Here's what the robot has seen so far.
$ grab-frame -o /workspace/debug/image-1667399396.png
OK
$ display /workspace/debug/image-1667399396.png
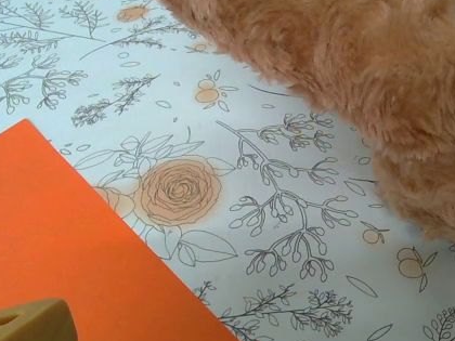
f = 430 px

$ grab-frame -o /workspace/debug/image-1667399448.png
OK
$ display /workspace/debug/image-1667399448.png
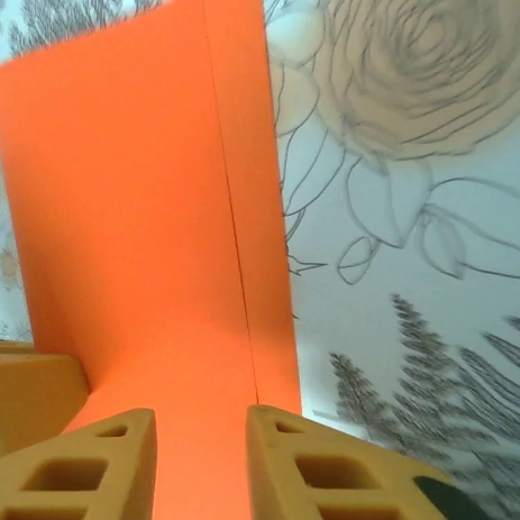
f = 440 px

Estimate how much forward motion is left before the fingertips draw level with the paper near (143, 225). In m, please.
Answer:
Roughly 0.048 meters
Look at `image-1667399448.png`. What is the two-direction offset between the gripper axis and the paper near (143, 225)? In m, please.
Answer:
0.016 meters to the left, then 0.028 meters up
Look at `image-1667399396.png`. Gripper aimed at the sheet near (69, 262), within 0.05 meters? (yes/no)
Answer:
No
